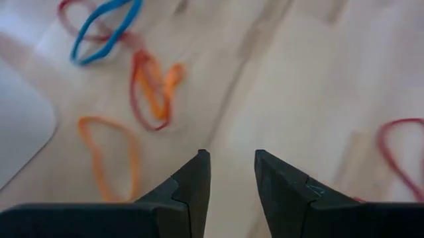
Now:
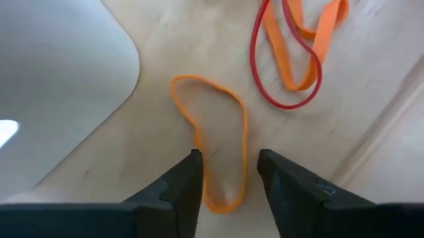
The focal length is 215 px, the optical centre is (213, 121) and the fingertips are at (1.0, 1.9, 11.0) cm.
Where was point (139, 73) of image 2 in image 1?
[56, 123]
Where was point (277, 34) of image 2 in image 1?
[148, 85]
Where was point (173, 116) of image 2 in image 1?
[82, 149]
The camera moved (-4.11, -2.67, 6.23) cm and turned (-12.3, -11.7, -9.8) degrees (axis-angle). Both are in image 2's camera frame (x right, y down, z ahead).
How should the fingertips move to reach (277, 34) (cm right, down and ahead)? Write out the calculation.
Match in image 1: (148, 85)
Lens distortion: small
Without the rotation = (148, 85) rotated by (12.3, 11.7, 9.8) degrees = (202, 30)
Shift in x = 202 - 277 = -75 px
Pixels from centre = 202 - 213 = -11 px
Depth = (focal length * move right - pixels from centre * move ahead) / shift = (215 * (-4.11) - (-11) * 6.23) / (-75) = (-883.65 - (-68.53)) / (-75) = -815.12 / (-75) = 10.9 cm
Right of the camera = (x - centre x) * depth / focal length = (277 - 213) * 10.9 / 215 = 3.2 cm
Down from the camera = (y - centre y) * depth / focal length = (34 - 121) * 10.9 / 215 = -4.4 cm
From the fingertips = (right, down, depth) - fingertips = (3.2, -4.4, 10.9) - (1.0, 1.9, 11.0) = (2.2, -6.3, -0.1) cm
Between the fingers? no
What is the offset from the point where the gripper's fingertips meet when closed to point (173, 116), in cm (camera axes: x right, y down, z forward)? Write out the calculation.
Match in image 1: (82, 149)
Lens distortion: small
Without the rotation = (82, 149) rotated by (12.3, 11.7, 9.8) degrees = (137, 85)
Shift in x = 137 - 173 = -36 px
Pixels from centre = 137 - 213 = -76 px
Depth = (focal length * move right - pixels from centre * move ahead) / shift = (215 * (-4.11) - (-76) * 6.23) / (-36) = (-883.65 - (-473.48)) / (-36) = -410.17 / (-36) = 11.4 cm
Right of the camera = (x - centre x) * depth / focal length = (173 - 213) * 11.4 / 215 = -2.1 cm
Down from the camera = (y - centre y) * depth / focal length = (116 - 121) * 11.4 / 215 = -0.3 cm
From the fingertips = (right, down, depth) - fingertips = (-2.1, -0.3, 11.4) - (1.0, 1.9, 11.0) = (-3.1, -2.2, 0.4) cm
Between the fingers? no
